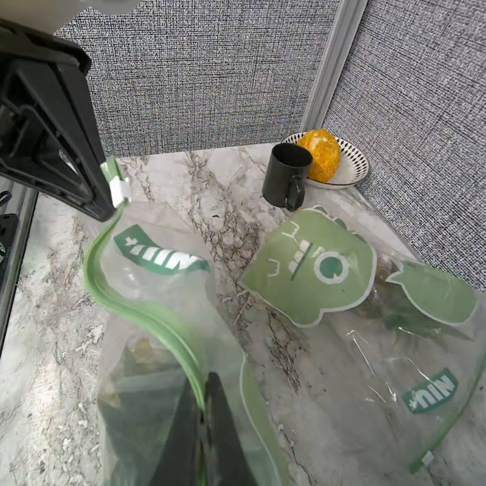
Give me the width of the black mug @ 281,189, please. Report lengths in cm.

roughly 7 cm

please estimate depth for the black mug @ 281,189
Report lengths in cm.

About 56 cm from the camera.

